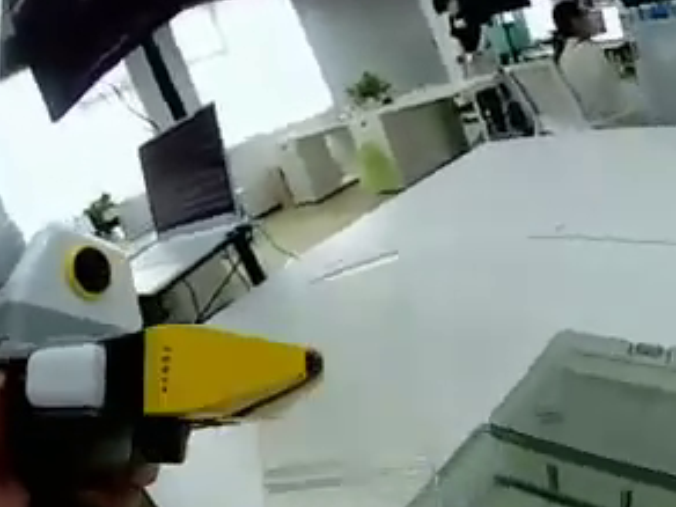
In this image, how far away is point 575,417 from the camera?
0.307 meters

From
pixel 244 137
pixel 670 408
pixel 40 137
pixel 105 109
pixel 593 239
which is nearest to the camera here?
pixel 670 408

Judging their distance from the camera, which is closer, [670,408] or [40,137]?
[670,408]

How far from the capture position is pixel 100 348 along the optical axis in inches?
5.42

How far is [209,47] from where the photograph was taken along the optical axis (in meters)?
4.577

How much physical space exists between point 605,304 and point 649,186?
0.358m

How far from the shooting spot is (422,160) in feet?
13.773

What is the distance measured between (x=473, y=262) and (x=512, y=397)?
34.3cm

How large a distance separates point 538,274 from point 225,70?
4.748m

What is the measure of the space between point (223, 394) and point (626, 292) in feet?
1.507

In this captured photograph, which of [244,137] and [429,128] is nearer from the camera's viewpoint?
[429,128]

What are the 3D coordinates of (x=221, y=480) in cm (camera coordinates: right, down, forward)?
(-11.2, 21.3, 41.8)

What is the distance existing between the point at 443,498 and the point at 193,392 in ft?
0.711

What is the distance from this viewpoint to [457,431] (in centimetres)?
36.8

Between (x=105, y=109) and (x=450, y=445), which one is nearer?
(x=450, y=445)

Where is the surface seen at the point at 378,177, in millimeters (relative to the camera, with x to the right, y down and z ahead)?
(353, -673, 4242)

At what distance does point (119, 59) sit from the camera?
0.828 m

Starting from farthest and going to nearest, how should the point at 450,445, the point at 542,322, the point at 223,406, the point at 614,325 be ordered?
the point at 542,322
the point at 614,325
the point at 450,445
the point at 223,406

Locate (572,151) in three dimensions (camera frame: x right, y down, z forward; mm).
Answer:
(517, -239, 984)

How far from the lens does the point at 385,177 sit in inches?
165.13

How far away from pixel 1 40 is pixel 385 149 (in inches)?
123.41

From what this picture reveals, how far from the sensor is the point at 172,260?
0.903 metres

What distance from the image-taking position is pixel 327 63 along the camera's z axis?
5.198 metres
